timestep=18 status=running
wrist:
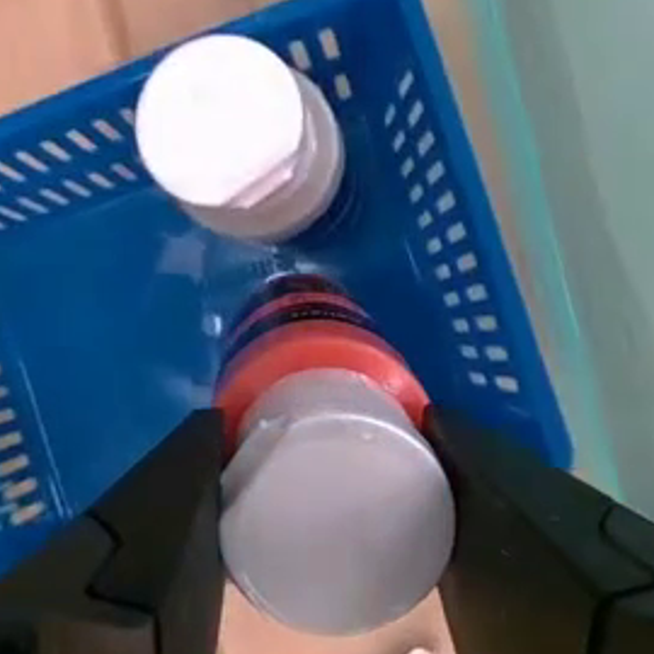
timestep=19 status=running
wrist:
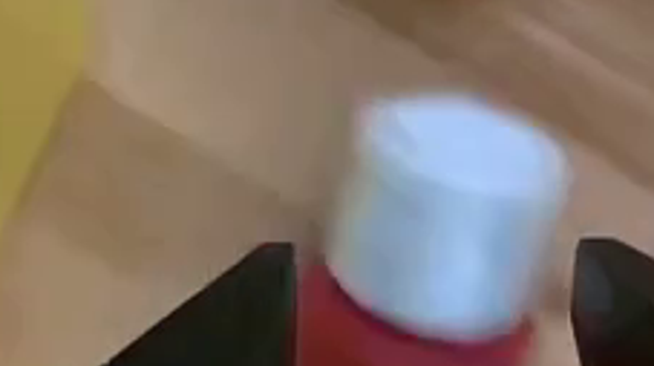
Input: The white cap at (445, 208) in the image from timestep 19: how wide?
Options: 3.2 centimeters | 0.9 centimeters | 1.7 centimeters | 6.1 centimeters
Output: 3.2 centimeters
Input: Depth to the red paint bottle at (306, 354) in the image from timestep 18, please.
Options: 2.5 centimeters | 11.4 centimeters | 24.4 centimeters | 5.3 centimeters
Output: 11.4 centimeters
